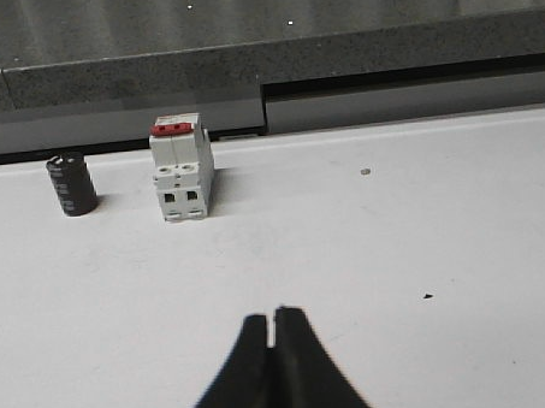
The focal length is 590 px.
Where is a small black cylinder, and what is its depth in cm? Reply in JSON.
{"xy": [69, 170], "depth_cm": 47.9}
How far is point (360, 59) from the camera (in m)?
0.531
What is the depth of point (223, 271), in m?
0.411
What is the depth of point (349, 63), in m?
0.532
